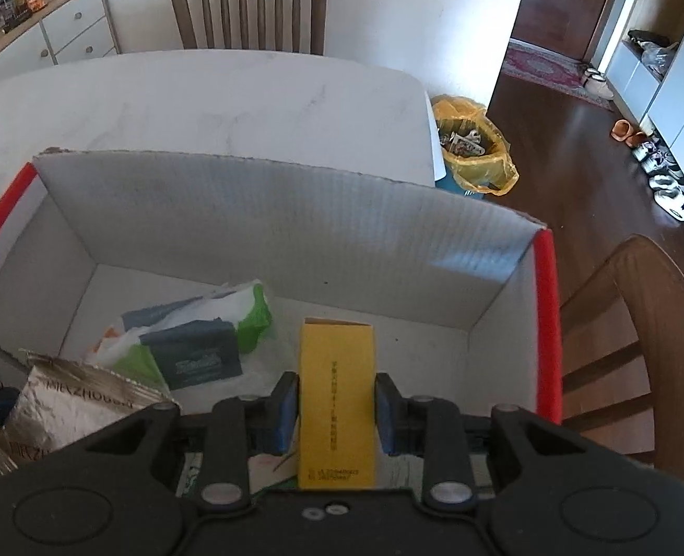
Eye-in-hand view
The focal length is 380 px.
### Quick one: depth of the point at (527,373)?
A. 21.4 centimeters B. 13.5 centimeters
B

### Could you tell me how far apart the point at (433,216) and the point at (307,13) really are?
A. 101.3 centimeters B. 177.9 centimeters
A

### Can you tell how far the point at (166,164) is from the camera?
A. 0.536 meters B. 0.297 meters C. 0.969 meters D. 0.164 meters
D

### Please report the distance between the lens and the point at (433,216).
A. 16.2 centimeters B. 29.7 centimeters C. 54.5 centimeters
A

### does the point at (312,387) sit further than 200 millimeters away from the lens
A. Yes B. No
B

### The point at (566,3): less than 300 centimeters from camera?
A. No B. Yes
B

